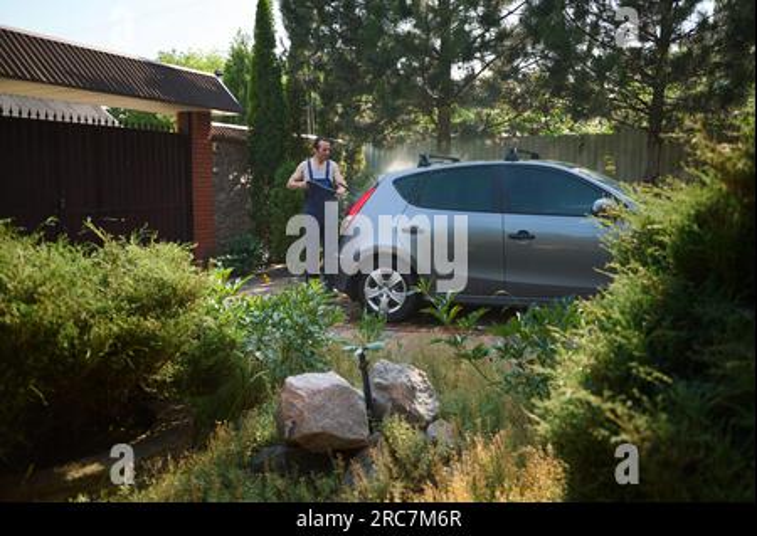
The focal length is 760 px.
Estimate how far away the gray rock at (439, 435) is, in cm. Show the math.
Edge pixels: (425, 433), (457, 433)
Physical size: about 16.7 cm
Size in the image = 457 - 425 = 32 px
Depth = focal length * physical size / size in the image = 760 * 16.7 / 32 = 396.6 cm
